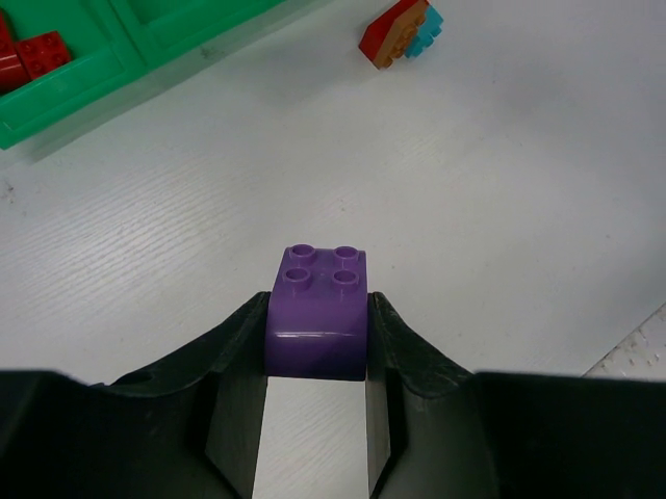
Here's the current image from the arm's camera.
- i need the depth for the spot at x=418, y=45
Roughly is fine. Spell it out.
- three hundred sixty-five millimetres
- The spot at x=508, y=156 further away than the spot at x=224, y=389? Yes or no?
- yes
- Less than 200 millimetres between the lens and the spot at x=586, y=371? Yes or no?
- no
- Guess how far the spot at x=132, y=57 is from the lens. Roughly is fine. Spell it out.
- two hundred ninety-eight millimetres
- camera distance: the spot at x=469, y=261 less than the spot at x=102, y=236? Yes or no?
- no
